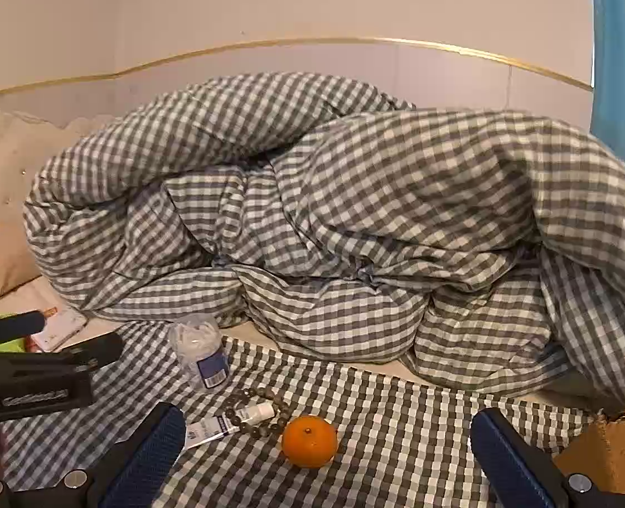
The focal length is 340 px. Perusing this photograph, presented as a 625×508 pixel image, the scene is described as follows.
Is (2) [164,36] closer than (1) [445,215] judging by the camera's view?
No

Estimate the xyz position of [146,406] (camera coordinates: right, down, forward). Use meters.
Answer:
(-0.211, 0.182, 0.366)

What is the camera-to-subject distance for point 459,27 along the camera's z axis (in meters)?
0.926

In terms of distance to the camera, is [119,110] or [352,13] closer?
[352,13]

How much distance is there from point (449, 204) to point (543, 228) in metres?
0.102

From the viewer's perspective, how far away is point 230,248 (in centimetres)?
49.2

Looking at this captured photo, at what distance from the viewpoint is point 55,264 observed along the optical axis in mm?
416

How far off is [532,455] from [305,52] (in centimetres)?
134.6

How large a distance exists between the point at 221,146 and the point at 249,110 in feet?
0.211

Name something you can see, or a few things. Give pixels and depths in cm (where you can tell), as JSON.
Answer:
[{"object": "rumpled checked duvet", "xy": [386, 223], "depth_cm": 37.1}, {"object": "small white tube", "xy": [227, 424], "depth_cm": 33.7}, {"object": "clear plastic jar", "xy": [197, 346]}]

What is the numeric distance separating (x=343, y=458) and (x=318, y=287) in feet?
0.781

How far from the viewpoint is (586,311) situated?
0.272 metres

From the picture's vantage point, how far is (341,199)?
384 millimetres

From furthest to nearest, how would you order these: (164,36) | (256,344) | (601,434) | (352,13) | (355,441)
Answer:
(164,36) → (352,13) → (256,344) → (355,441) → (601,434)

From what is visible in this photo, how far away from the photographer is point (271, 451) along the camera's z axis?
12.44 inches

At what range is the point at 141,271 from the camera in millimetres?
499

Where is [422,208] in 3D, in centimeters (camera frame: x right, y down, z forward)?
(11.7, -5.1, 35.7)

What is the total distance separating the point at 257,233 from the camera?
0.467 meters
